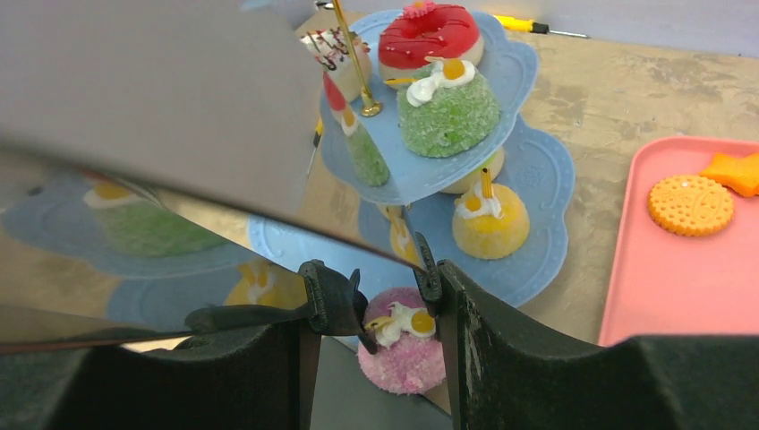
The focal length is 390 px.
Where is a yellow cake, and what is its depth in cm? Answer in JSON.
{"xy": [491, 219], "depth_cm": 26.2}
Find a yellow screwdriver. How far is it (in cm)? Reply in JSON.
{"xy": [515, 24], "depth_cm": 44.1}
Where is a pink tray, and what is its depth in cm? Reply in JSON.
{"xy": [684, 287], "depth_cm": 23.3}
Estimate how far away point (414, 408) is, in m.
0.209
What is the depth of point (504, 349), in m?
0.065
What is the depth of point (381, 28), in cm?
25.8
